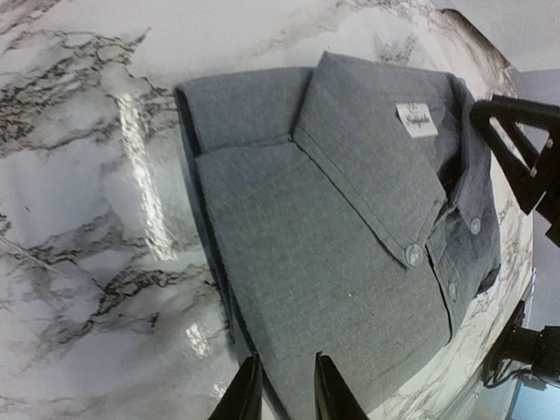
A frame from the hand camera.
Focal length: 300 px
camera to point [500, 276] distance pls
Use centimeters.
Roughly 33.9cm.

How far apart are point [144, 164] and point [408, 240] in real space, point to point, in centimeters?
My estimate is 14.1cm.

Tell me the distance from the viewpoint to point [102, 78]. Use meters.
Roughly 0.105m.

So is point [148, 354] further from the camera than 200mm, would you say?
No

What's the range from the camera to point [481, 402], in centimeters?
I'd say 38.3cm.

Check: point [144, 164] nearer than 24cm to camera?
Yes

